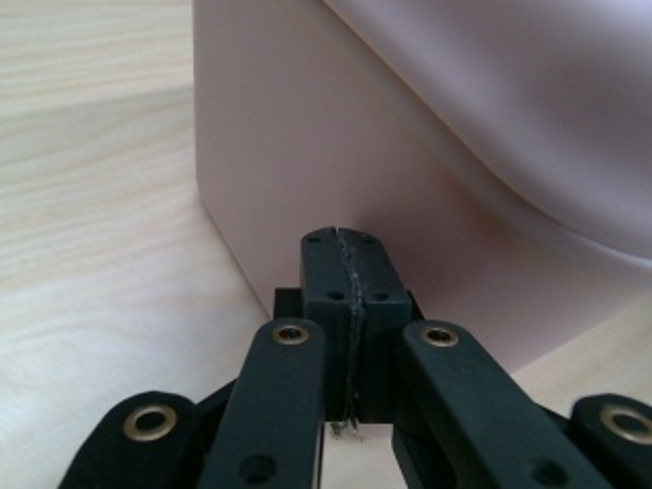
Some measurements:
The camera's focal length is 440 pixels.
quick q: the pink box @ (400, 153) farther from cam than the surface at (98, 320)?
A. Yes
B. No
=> B. No
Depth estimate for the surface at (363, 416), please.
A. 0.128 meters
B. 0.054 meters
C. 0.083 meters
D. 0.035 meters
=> C. 0.083 meters
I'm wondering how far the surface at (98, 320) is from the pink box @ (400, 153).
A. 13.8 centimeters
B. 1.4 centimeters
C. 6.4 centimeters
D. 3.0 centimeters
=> A. 13.8 centimeters
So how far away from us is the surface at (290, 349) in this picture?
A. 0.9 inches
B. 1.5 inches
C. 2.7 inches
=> C. 2.7 inches
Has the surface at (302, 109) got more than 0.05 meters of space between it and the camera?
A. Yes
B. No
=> A. Yes
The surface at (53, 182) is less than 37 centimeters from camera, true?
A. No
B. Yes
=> B. Yes
